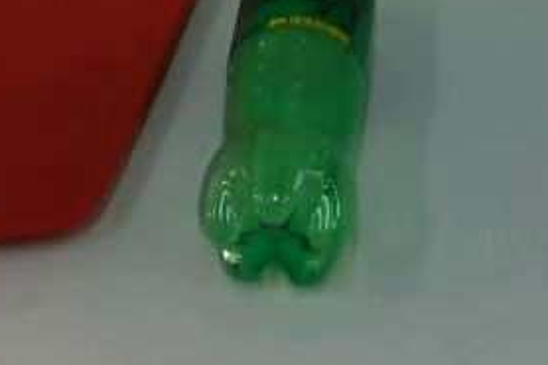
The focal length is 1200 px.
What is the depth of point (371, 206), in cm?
51.7
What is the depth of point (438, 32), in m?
0.590
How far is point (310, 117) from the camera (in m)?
0.486
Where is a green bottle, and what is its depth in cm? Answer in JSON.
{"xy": [278, 188], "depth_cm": 46.2}
